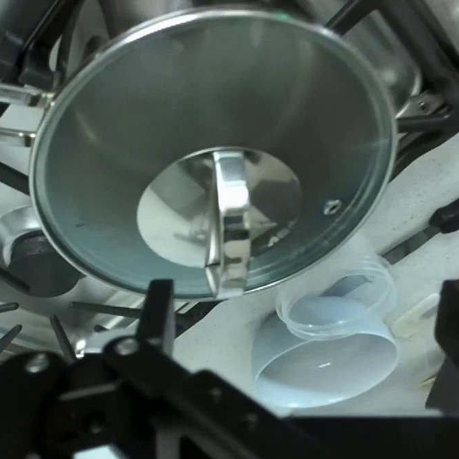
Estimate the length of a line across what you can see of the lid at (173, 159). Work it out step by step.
Real span ≈ 17.1 cm
Edges: (31, 186), (392, 118)
Apparent span = √((392 - 31)² + (186 - 118)²) = 367 px
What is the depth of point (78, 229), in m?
0.25
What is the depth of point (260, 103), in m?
0.21
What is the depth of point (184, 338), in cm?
61.8
